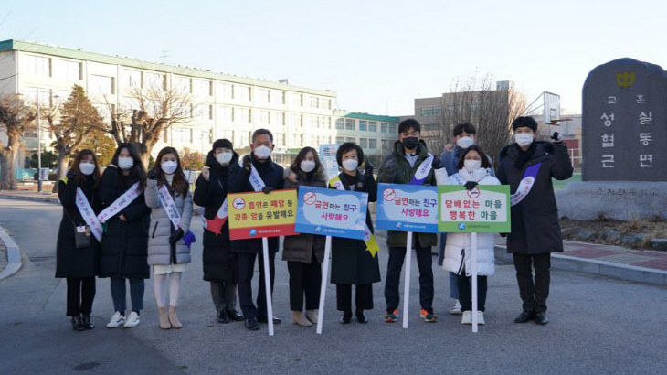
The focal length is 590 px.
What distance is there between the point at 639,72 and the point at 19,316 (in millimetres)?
12666

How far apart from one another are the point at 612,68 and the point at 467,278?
940 cm

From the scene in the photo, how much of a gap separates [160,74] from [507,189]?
67769mm

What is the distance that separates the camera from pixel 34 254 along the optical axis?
11.9m

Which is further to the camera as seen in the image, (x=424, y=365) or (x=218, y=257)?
(x=218, y=257)

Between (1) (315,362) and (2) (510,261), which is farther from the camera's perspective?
(2) (510,261)

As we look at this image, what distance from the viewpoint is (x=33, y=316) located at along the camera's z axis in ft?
21.2

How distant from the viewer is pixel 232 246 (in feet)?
19.7

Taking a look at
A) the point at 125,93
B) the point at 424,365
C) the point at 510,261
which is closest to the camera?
the point at 424,365

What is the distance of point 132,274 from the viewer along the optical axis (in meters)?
5.88

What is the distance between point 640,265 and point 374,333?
561 centimetres

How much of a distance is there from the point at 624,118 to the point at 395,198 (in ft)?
30.9

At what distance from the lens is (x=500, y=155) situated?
6.46 metres

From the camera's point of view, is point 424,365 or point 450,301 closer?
point 424,365

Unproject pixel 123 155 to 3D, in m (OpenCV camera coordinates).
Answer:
(-2.12, -0.32, 6.00)

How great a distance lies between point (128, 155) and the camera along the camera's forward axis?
19.7 ft

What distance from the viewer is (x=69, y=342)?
542cm

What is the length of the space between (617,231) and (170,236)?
9.52m

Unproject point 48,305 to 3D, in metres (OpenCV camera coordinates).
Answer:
(-3.44, 1.42, 7.17)

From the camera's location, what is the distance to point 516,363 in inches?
184

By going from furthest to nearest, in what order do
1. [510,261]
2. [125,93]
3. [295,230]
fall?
[125,93]
[510,261]
[295,230]

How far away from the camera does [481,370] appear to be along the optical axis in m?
4.50

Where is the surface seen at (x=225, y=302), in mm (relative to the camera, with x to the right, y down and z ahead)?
(-1142, 1210, 6262)
